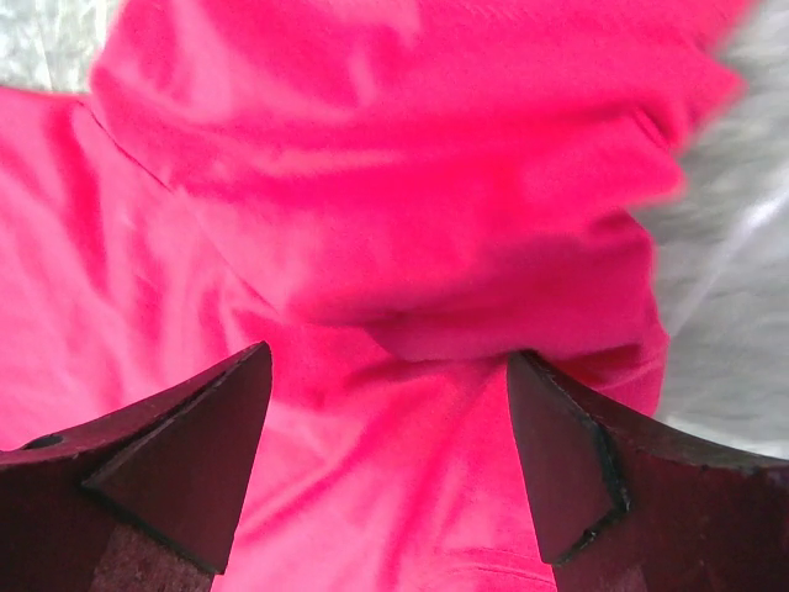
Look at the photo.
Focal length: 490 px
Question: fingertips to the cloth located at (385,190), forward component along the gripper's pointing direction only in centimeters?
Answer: 2.8 cm

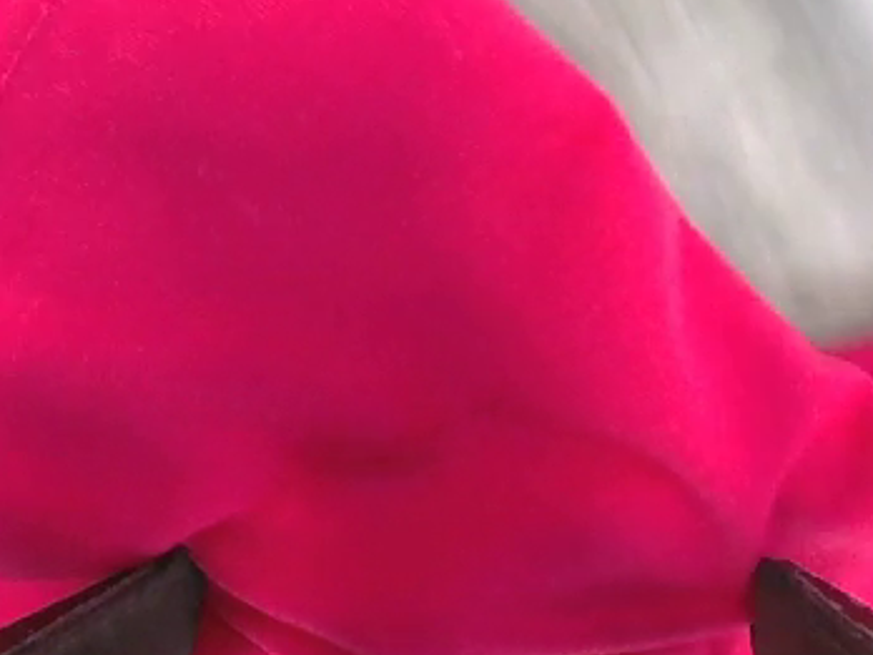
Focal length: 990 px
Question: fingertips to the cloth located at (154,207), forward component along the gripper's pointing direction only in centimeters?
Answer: 1.3 cm

